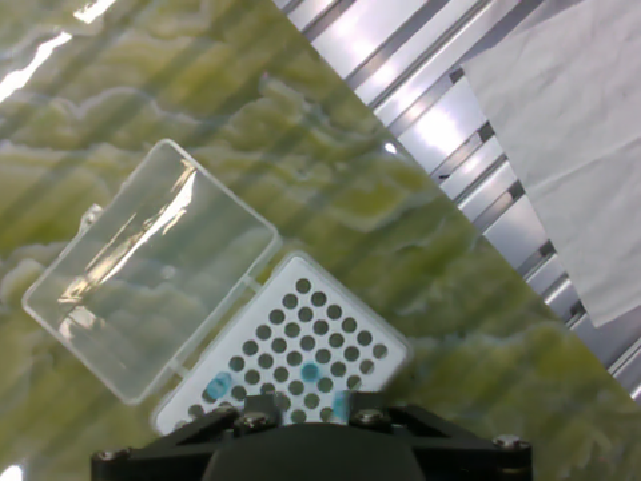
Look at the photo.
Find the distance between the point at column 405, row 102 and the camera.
14.6 inches
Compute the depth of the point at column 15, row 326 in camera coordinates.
14.1 inches
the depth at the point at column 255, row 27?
14.4 inches
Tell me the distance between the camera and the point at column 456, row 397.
14.5 inches
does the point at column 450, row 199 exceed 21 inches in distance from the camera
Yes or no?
no
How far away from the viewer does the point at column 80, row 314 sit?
14.2 inches
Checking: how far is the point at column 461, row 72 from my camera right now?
14.7 inches
